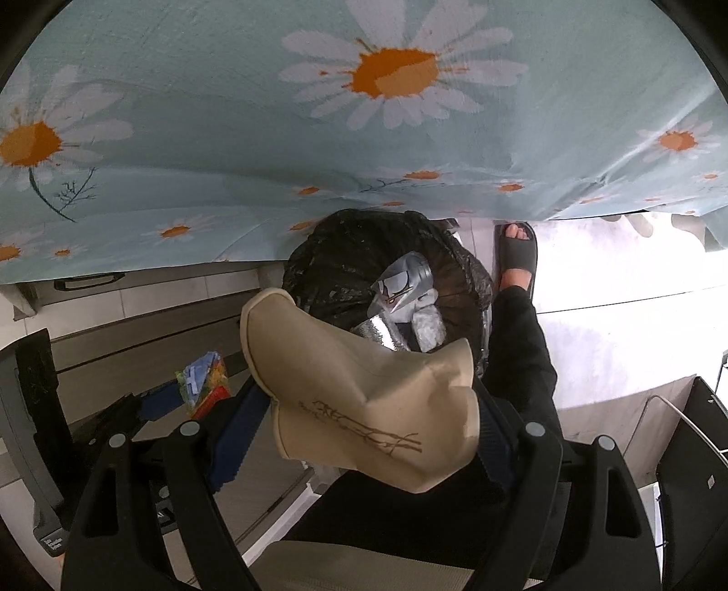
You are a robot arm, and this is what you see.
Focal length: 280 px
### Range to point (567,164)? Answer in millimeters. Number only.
106

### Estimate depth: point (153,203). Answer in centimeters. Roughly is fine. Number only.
10

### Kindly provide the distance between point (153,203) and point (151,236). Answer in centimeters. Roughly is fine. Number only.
7

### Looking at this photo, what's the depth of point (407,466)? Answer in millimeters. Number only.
80

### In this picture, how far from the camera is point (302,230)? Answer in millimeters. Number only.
314

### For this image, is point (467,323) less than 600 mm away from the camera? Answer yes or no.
yes

